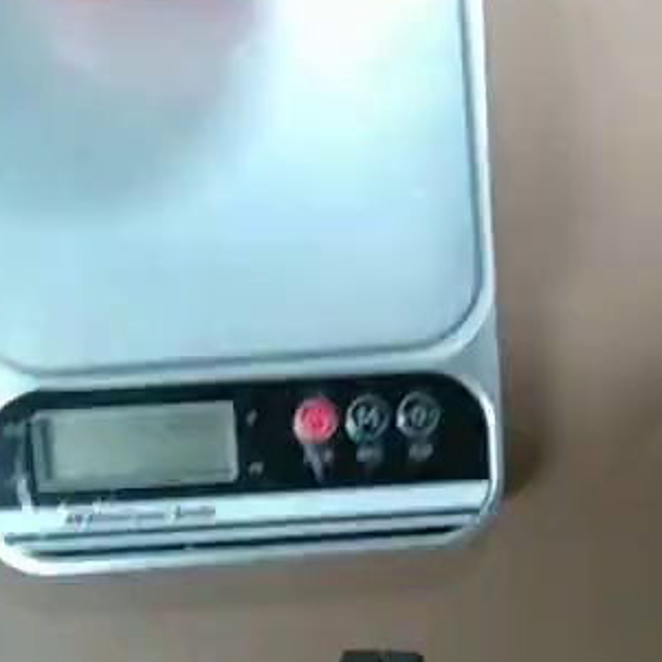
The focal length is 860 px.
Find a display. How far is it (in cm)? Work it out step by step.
Pixel: (126, 447)
Endpoints: (37, 453), (236, 441)
Size in the image = √((236 − 37)² + (453 − 441)²) = 199 px
Physical size ≈ 5.5 cm
Distance from the camera = focal length × physical size / size in the image = 860 × 5.5 / 199 = 23.8 cm
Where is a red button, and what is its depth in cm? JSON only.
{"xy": [317, 418], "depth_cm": 24.1}
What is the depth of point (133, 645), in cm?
26.0
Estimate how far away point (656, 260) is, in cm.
26.8
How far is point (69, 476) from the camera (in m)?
0.237
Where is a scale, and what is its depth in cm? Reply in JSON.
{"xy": [210, 190], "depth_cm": 22.0}
